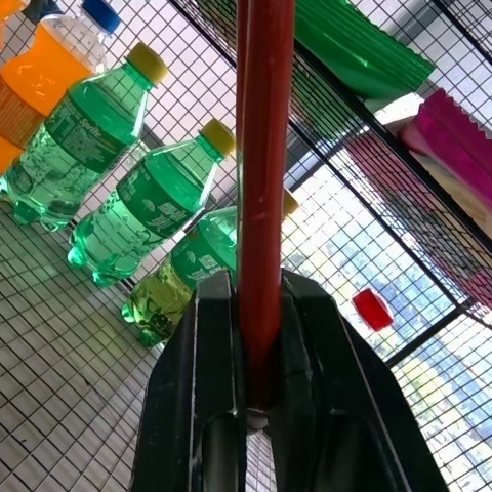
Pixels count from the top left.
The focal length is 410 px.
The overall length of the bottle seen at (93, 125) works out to 16.4 cm.
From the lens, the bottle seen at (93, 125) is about 28.7 cm away.
